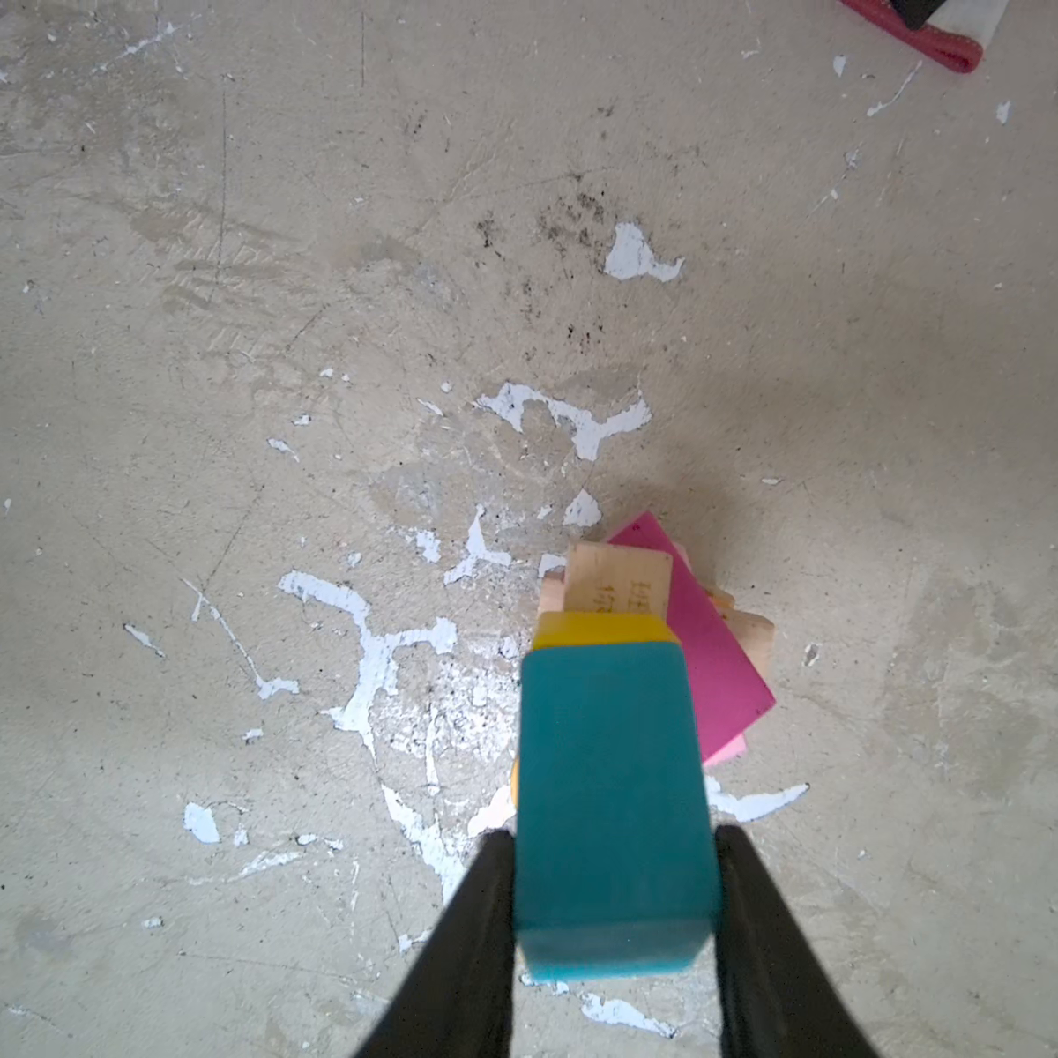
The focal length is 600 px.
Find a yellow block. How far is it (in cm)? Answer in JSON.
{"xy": [594, 632], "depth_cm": 11.4}
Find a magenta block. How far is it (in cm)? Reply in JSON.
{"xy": [718, 641], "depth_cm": 15.7}
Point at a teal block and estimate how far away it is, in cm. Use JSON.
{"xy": [612, 751], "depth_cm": 9.6}
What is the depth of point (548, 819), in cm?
8.8
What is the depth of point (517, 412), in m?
0.24
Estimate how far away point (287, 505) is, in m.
0.23
